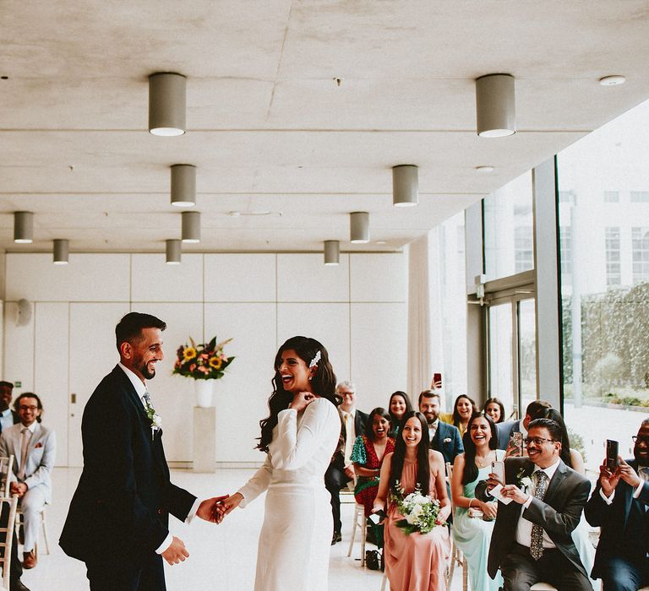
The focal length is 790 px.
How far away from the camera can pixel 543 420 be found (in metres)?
4.49

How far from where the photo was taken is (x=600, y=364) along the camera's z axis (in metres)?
7.74

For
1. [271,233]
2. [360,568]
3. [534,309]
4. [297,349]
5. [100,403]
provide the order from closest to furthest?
[100,403]
[297,349]
[360,568]
[534,309]
[271,233]

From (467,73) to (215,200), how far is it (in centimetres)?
458

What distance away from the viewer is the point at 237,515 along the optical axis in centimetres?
914

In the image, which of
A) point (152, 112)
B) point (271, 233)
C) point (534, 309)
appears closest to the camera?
point (152, 112)

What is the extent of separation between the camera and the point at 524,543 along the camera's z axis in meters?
4.38

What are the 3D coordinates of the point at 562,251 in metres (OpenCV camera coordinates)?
(2.58, -0.48, 8.52)

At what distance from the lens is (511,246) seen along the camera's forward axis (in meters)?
9.90

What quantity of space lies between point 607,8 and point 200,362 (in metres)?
9.52

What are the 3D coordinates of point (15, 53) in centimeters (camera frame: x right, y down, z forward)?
(-171, -134, 436)

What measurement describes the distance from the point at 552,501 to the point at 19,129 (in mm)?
4574

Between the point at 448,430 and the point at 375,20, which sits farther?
the point at 448,430

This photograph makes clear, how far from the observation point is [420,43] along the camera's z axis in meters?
4.27

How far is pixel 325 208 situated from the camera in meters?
9.29

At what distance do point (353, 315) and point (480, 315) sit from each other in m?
2.63

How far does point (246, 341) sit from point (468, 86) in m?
8.75

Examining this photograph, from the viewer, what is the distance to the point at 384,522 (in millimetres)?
5660

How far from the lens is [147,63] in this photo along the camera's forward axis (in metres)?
4.53

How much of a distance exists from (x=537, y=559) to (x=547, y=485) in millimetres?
398

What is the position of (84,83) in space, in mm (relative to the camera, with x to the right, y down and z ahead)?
(-1489, -1316, 4871)

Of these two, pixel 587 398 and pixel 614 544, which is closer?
pixel 614 544

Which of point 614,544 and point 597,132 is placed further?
point 597,132
